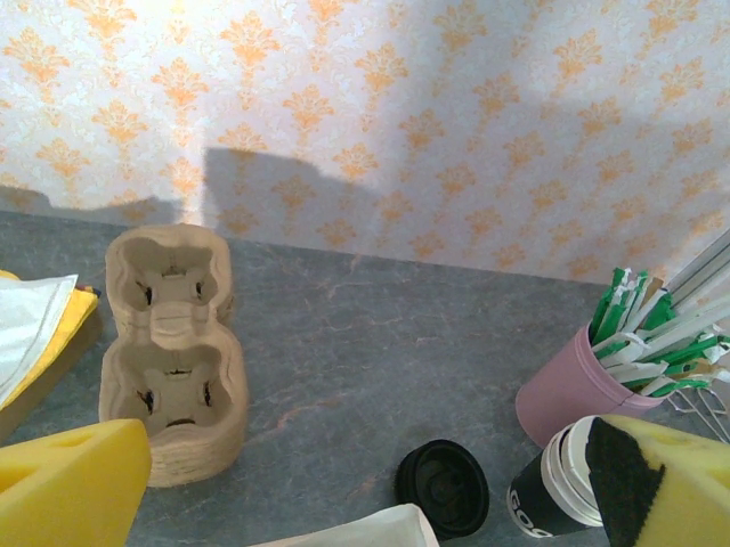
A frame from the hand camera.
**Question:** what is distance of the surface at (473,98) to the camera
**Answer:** About 53.2 centimeters from the camera.

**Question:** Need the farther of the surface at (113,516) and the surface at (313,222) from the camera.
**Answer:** That would be the surface at (313,222).

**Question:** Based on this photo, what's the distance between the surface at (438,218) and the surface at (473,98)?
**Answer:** That's roughly 18.4 centimeters.

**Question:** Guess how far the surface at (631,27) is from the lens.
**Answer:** The depth is 48.3 centimeters.

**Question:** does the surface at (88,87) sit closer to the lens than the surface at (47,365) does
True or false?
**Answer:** False

